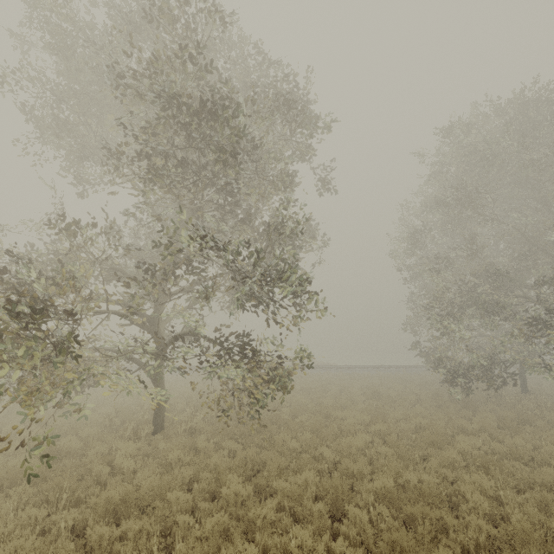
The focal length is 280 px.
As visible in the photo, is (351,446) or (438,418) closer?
(351,446)

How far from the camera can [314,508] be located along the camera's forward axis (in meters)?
5.68

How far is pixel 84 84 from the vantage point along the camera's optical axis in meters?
10.3

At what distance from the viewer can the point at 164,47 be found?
300 inches

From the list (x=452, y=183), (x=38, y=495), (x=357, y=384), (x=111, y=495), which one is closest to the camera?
(x=111, y=495)

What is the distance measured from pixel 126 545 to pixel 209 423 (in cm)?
705

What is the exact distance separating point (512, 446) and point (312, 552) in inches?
328

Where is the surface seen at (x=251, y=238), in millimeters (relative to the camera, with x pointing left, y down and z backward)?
(960, -1448, -10414)

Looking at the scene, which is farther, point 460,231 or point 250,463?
point 460,231

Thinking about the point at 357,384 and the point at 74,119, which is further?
the point at 357,384

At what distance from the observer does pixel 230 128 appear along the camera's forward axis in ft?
19.1

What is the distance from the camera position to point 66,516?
5.06 meters

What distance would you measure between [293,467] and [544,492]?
5.52 m

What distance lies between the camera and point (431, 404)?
48.8 feet

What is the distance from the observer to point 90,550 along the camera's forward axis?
4.66 m

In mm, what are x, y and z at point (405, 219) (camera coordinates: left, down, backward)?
(-10101, -4523, -21766)

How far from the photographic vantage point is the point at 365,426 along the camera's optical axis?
37.0 feet

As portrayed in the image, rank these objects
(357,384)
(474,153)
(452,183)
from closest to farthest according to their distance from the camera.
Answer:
(474,153) → (452,183) → (357,384)

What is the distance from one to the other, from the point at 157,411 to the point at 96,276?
19.2 ft

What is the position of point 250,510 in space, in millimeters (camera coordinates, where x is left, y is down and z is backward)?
(525, 4635, -5504)

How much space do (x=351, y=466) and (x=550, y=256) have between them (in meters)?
13.2

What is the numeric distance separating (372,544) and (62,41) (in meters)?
15.5
